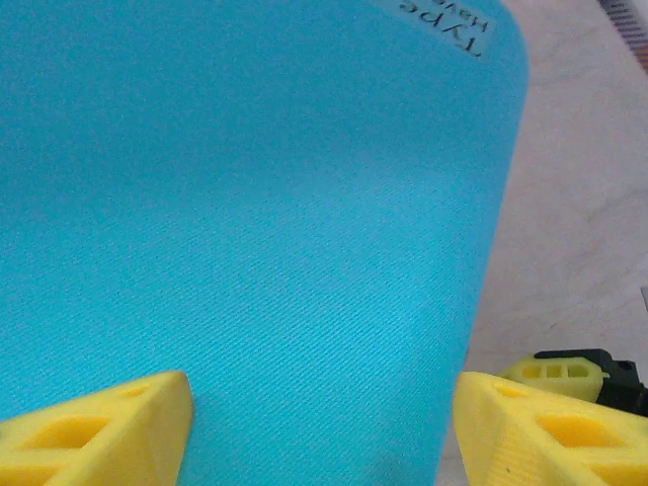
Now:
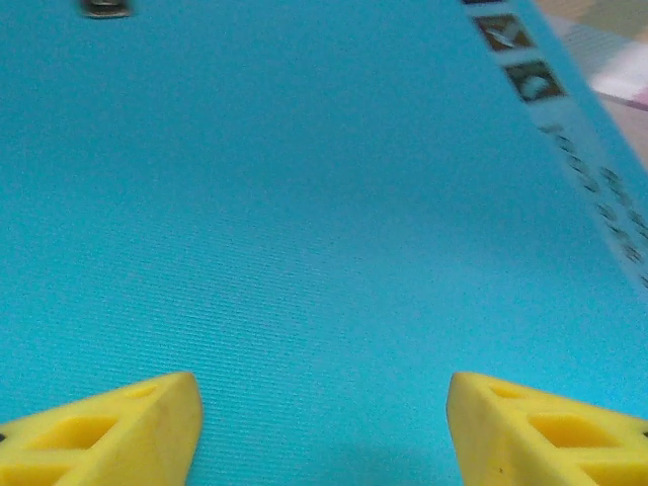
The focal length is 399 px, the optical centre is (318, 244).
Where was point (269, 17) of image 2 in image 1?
out of view
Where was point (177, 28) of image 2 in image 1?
out of view
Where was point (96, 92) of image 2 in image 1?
out of view
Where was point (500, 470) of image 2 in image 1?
on the gripper
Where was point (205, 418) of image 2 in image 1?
moved
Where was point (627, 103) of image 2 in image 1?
out of view
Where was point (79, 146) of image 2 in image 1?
out of view
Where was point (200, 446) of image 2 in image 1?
moved
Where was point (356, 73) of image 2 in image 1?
out of view
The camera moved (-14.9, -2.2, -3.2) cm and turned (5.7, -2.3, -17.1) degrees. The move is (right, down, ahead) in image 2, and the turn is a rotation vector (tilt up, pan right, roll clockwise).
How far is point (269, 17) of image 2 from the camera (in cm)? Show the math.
Same point in image 1: out of view, so can't triangulate
Depth ≈ 15.9 cm
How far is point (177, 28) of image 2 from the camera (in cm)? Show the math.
Same point in image 1: out of view, so can't triangulate
Depth ≈ 14.5 cm
